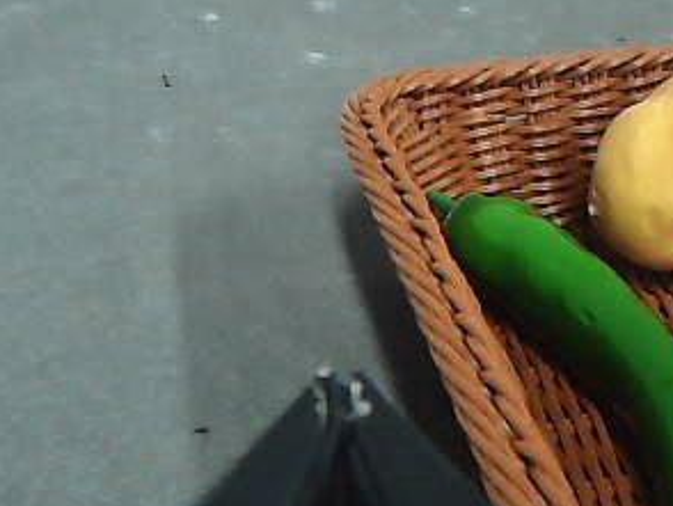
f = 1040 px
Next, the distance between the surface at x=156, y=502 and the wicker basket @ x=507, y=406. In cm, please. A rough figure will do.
11
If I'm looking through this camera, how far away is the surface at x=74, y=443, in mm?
302
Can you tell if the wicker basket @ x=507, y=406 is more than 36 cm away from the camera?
nope
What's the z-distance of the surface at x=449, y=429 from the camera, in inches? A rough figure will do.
12
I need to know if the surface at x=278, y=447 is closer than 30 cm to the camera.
yep
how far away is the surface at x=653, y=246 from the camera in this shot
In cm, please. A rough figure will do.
32
